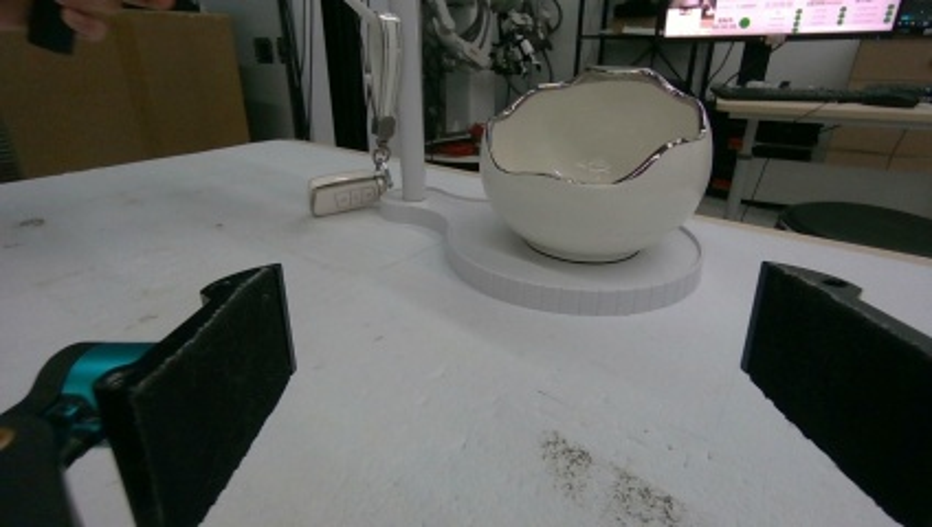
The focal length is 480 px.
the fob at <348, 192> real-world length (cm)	6.9
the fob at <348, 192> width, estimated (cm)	3.0
